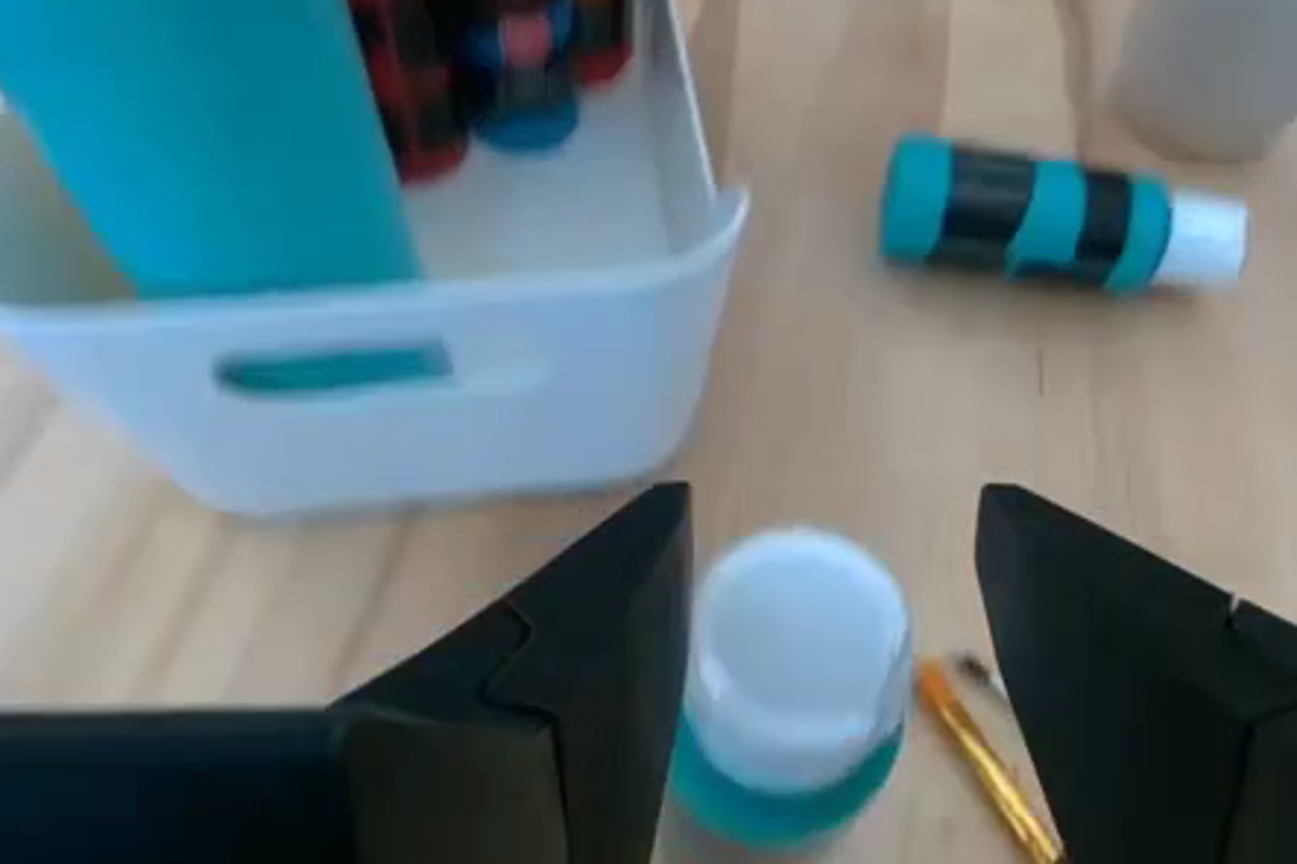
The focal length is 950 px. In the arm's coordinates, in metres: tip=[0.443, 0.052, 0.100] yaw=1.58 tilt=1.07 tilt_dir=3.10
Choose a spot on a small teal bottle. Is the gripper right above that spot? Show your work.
Small teal bottle: at (786, 692)
Going straight down, the gripper lands at: (833, 564)
Error right in the picture ≈ -0.005 m
Error up in the picture ≈ -0.014 m
Picture right, in the arm's axes = (cos(yaw), sin(yaw)) = (cos(1.58), sin(1.58)) = (-0.009, 1.000)
Picture up, in the arm's axes = (-sin(yaw), cos(yaw)) = (-1.000, -0.009)
Move = error right × picture right + error up × picture up = -0.005 × (-0.009, 1.000) + (-0.014) × (-1.000, -0.009) = (0.014, -0.005) m
Target = tip + move = (0.443, 0.052) + (0.014, -0.005) = (0.457, 0.047) m
Distance to move = √(0.014² + (-0.005)²) = 0.015 m
Lined up (within 0.02 m)? 0.015 < 0.02, so yes
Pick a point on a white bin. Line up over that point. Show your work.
White bin: at (396, 335)
Going straight down, the gripper lands at: (833, 564)
Error right in the picture ≈ -0.069 m
Error up in the picture ≈ 0.052 m
Picture right, in the arm's axes = (cos(yaw), sin(yaw)) = (cos(1.58), sin(1.58)) = (-0.009, 1.000)
Picture up, in the arm's axes = (-sin(yaw), cos(yaw)) = (-1.000, -0.009)
Move = error right × picture right + error up × picture up = -0.069 × (-0.009, 1.000) + 0.052 × (-1.000, -0.009) = (-0.051, -0.069) m
Target = tip + move = (0.443, 0.052) + (-0.051, -0.069) = (0.392, -0.017) m
Distance to move = √((-0.051)² + (-0.069)²) = 0.086 m
Already lined up (within 0.02 m)? 0.086 ≥ 0.02, so no
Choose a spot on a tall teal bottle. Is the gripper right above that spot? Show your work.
Tall teal bottle: at (159, 71)
Going straight down, the gripper lands at: (833, 564)
Error right in the picture ≈ -0.093 m
Error up in the picture ≈ 0.058 m
Picture right, in the arm's axes = (cos(yaw), sin(yaw)) = (cos(1.58), sin(1.58)) = (-0.009, 1.000)
Picture up, in the arm's axes = (-sin(yaw), cos(yaw)) = (-1.000, -0.009)
Move = error right × picture right + error up × picture up = -0.093 × (-0.009, 1.000) + 0.058 × (-1.000, -0.009) = (-0.057, -0.094) m
Target = tip + move = (0.443, 0.052) + (-0.057, -0.094) = (0.386, -0.042) m
Distance to move = √((-0.057)² + (-0.094)²) = 0.110 m
Lined up (within 0.02 m)? 0.110 ≥ 0.02, so no
